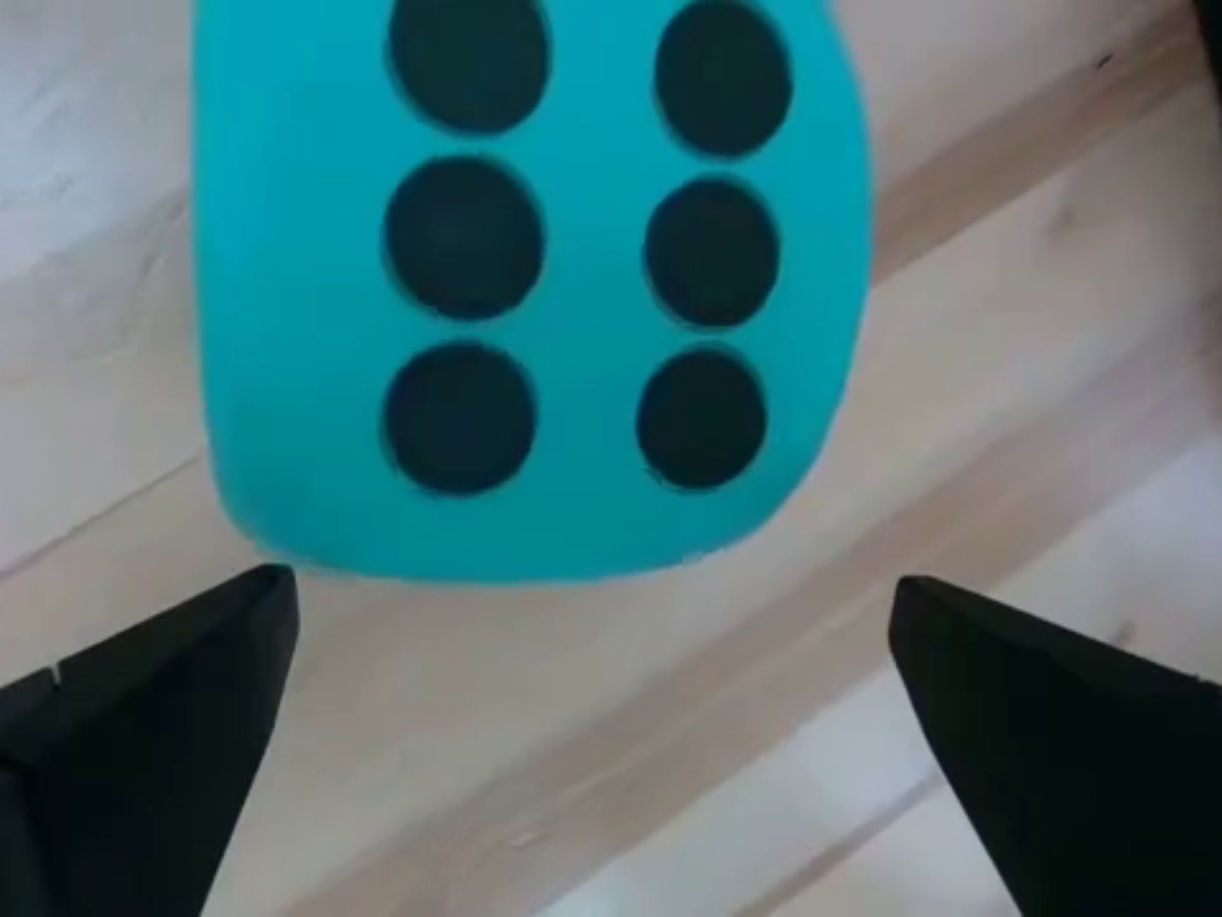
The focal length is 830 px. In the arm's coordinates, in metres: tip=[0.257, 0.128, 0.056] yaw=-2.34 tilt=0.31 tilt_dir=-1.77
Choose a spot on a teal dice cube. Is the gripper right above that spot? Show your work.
Teal dice cube: at (525, 281)
Where the gripper would land: (486, 489)
Offset right in the picture: about -0.012 m, ignoring height (the point only appears right of the landing spot because of the viewpoint)
Offset up in the picture: about 0.041 m
Picture right, in the arm's axes = (cos(yaw), sin(yaw)) = (cos(-2.34), sin(-2.34)) = (-0.696, -0.718)
Picture up, in the arm's axes = (-sin(yaw), cos(yaw)) = (0.718, -0.696)
Move = offset right * picture right + offset up * picture up = -0.012 * (-0.696, -0.718) + 0.041 * (0.718, -0.696) = (0.038, -0.020) m
New position = tip + move = (0.257, 0.128) + (0.038, -0.020) = (0.295, 0.108) m
Distance to move = sqrt(0.038^2 + (-0.020)^2) = 0.043 m
Lined up (within 0.02 m)? 0.043 >= 0.02, so no
